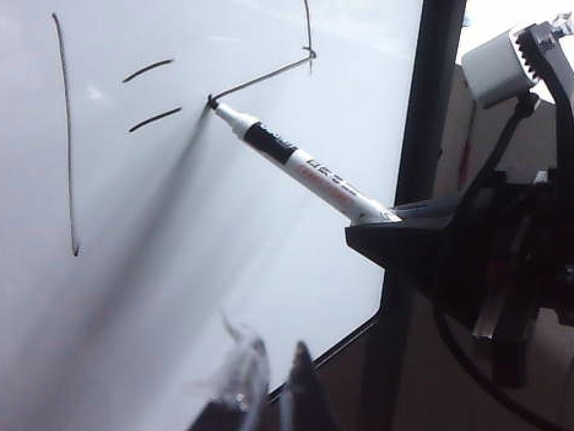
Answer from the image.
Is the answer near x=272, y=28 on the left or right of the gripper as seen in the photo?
Left.
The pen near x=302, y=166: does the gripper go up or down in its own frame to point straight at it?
Down.
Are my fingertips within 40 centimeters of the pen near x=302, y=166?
Yes.
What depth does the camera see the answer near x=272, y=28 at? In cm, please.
32.7 centimeters.
